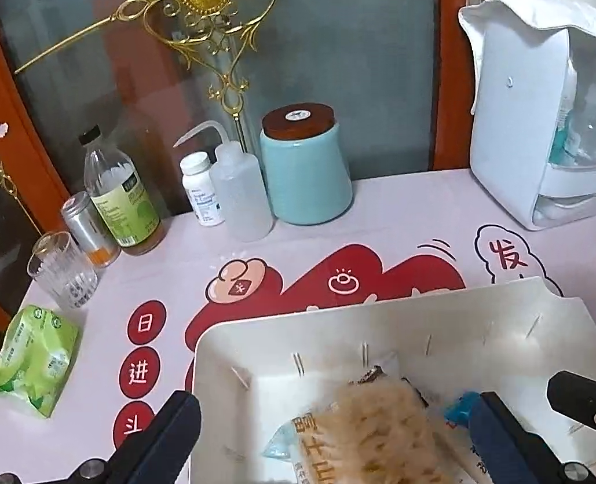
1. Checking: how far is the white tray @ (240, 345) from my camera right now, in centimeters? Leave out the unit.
27.4
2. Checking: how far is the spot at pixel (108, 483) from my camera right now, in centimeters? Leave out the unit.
6.0
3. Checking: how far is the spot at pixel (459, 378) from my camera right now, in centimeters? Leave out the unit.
27.5
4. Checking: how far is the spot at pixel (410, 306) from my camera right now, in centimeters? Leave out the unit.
25.4
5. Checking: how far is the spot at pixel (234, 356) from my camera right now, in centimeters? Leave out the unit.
28.2
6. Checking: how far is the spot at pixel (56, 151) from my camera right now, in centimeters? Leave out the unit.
45.3
